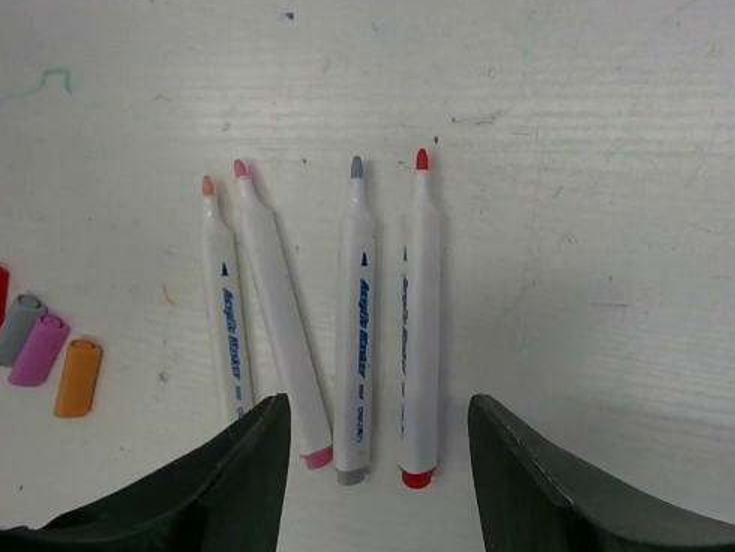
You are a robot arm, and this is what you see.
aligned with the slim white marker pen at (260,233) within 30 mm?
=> no
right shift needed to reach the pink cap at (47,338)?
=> no
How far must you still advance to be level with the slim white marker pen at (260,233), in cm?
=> around 7.0 cm
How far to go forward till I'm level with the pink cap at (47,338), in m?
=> around 0.060 m
